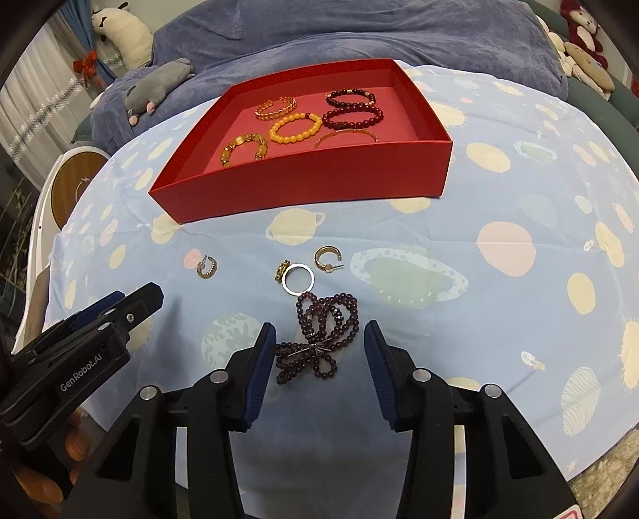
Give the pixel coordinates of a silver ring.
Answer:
[298,278]

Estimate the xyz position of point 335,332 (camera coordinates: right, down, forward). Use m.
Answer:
(0.008, 0.035, 0.134)

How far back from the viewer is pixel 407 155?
13.6cm

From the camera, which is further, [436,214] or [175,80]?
[175,80]

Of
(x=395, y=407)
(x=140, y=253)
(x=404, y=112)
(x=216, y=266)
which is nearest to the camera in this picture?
(x=395, y=407)

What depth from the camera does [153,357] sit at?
15.0cm

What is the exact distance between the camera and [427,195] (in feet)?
0.54

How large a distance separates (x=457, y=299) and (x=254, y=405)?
120 mm

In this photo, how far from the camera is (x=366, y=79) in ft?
0.88

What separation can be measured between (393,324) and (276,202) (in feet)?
0.40

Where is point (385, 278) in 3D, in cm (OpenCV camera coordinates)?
(3.8, 0.6, 14.5)

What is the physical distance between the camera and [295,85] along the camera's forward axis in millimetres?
283

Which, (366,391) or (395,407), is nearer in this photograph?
(395,407)

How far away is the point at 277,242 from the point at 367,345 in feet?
0.32

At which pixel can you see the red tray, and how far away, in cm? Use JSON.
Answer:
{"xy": [303, 179], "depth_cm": 16.2}

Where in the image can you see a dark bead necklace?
[317,339]

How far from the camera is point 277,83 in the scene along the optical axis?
0.28m

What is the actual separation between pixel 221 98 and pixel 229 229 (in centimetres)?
22.4

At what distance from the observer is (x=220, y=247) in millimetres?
185

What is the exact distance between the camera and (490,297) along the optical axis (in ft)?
0.40
